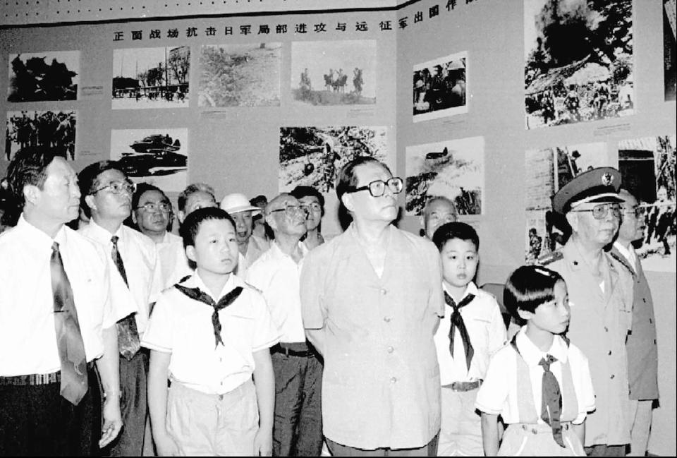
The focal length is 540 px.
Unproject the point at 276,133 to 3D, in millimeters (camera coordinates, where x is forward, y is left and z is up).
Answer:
(5660, 646, 1005)

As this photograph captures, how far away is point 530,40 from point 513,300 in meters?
2.65

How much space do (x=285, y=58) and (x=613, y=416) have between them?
14.5ft

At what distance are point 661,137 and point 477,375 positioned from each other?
221 centimetres

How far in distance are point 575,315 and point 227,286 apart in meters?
1.80

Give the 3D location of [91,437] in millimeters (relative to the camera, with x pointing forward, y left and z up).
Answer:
(2463, 1127, -951)

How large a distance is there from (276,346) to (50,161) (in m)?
1.79

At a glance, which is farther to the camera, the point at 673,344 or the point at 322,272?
the point at 673,344

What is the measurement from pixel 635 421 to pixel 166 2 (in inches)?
229

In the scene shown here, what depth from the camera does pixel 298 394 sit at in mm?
3498

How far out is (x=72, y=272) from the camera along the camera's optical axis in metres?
2.49

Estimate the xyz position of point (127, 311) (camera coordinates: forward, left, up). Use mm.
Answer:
(2762, 1076, -422)

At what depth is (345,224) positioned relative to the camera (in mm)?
5547

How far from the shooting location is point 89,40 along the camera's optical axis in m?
6.00

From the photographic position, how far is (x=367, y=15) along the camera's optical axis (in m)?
5.51

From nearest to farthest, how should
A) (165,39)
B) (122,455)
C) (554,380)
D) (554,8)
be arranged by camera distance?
(554,380)
(122,455)
(554,8)
(165,39)

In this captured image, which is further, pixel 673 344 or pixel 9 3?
pixel 9 3

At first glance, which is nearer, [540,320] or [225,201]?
[540,320]

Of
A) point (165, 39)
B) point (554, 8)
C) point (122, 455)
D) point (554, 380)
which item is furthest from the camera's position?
point (165, 39)

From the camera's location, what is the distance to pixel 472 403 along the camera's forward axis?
9.26 ft

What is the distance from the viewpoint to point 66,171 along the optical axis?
8.19ft

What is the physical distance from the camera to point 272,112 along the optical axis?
568 cm

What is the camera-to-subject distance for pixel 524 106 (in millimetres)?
4406
